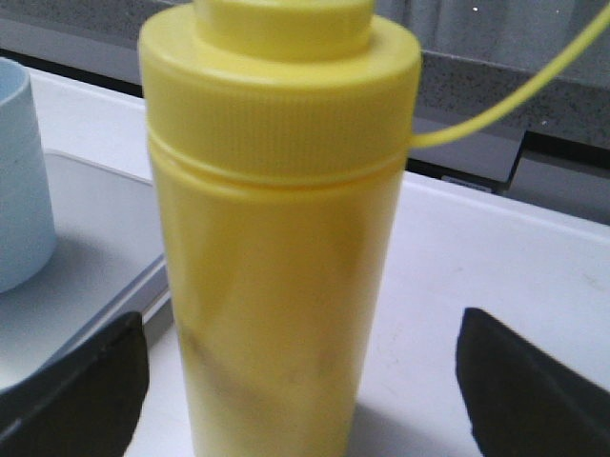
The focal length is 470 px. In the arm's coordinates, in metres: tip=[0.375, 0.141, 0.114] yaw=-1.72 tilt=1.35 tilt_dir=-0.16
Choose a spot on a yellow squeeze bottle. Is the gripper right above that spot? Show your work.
Yellow squeeze bottle: at (276, 248)
Spot straight below the gripper: (314, 346)
Offset right in the image: about -0.009 m
Offset up in the image: about -0.001 m
Image right, in the arm's axes = (cos(yaw), sin(yaw)) = (cos(-1.72), sin(-1.72)) = (-0.149, -0.989)
Image up, in the arm's axes = (-sin(yaw), cos(yaw)) = (0.989, -0.149)
Move = offset right * image right + offset up * image up = -0.009 * (-0.149, -0.989) + (-0.001) * (0.989, -0.149) = (0.000, 0.009) m
Goal = tip + move = (0.375, 0.141) + (0.000, 0.009) = (0.375, 0.150) m
Length of the move = sqrt(0.000^2 + 0.009^2) = 0.009 m
Lined up (within 0.02 m)? 0.009 < 0.02, so yes
